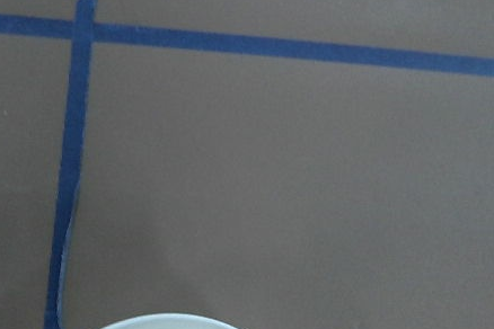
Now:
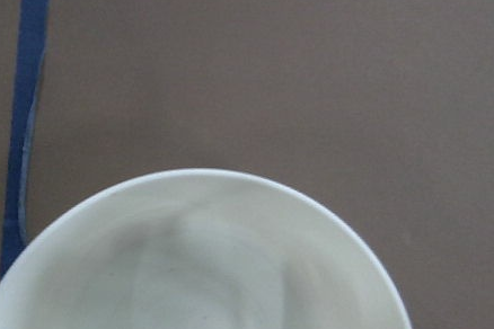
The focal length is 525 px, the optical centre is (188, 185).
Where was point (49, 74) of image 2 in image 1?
[82, 200]
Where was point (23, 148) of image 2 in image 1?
[61, 256]
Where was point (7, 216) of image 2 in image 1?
[48, 309]
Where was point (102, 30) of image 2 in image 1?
[123, 166]
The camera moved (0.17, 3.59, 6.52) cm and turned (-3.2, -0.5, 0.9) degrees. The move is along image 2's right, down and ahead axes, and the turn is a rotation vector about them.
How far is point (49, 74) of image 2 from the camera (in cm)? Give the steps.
Match in image 1: (82, 200)
Lens distortion: small
Without the rotation = (82, 200) rotated by (3.2, 0.5, -0.9) degrees = (87, 172)
Shift in y = 172 - 74 = 98 px
Pixels from centre = 172 - 185 = -13 px
Depth = (focal length * move down - pixels from centre * move ahead) / shift = (525 * 3.59 - (-13) * 6.52) / 98 = (1884.75 - (-84.76)) / 98 = 1969.51 / 98 = 20.1 cm
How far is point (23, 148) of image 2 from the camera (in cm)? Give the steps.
Match in image 1: (61, 256)
Lens distortion: small
Without the rotation = (61, 256) rotated by (3.2, 0.5, -0.9) degrees = (67, 228)
Shift in y = 228 - 148 = 80 px
Pixels from centre = 228 - 185 = 43 px
Depth = (focal length * move down - pixels from centre * move ahead) / shift = (525 * 3.59 - 43 * 6.52) / 80 = (1884.75 - 280.36) / 80 = 1604.39 / 80 = 20.1 cm
